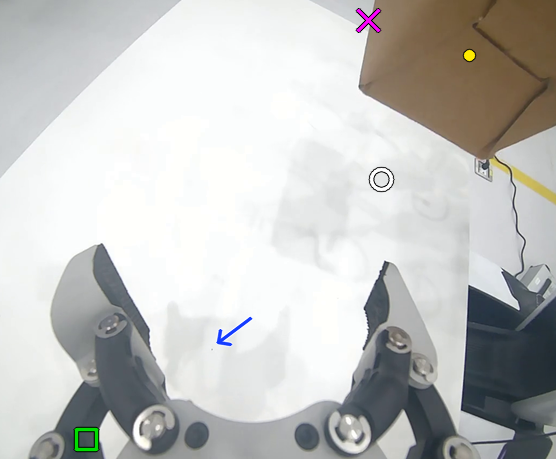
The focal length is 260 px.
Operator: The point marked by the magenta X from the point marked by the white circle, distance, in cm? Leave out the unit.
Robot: 209.2
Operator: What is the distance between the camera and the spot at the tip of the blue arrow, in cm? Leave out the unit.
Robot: 24.6
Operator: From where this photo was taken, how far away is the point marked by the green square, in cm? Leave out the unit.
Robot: 6.2
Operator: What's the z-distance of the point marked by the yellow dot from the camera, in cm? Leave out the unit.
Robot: 10.4
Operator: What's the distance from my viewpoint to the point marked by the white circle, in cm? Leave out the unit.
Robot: 41.6
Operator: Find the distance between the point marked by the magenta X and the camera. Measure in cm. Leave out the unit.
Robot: 191.0
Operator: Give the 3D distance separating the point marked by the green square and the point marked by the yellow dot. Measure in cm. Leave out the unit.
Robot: 18.7
